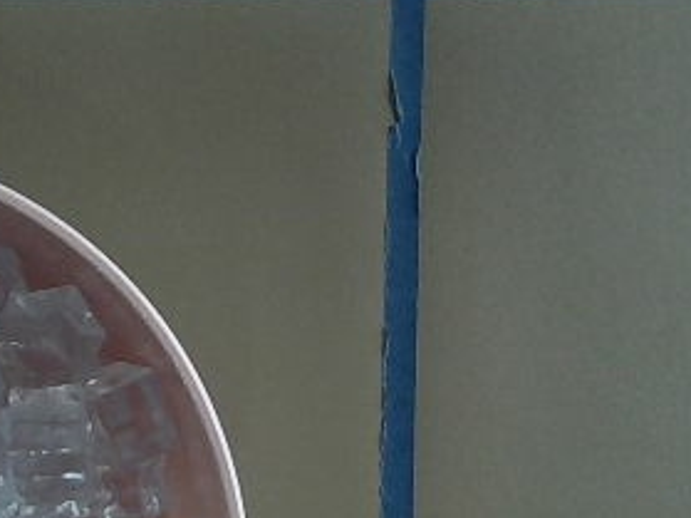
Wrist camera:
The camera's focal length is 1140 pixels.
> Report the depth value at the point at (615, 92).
0.363 metres
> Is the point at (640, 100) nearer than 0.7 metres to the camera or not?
Yep
